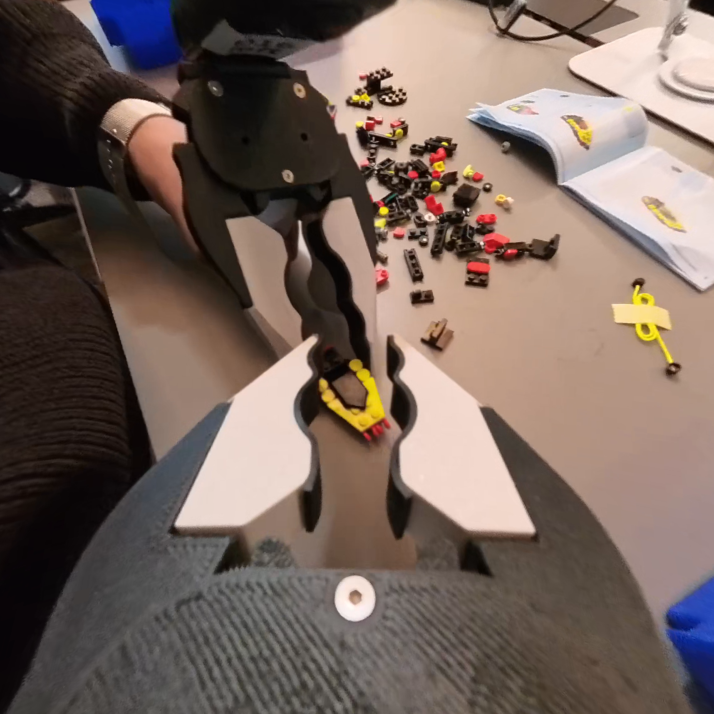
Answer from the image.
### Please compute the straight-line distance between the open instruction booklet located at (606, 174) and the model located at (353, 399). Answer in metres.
about 0.297 m

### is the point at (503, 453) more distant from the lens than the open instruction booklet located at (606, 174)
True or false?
false

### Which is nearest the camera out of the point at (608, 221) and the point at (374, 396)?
the point at (374, 396)

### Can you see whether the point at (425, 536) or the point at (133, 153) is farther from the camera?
the point at (133, 153)

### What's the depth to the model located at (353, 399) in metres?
about 0.187 m

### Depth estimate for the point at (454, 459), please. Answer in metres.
about 0.076 m

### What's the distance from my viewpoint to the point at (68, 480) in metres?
about 0.142 m

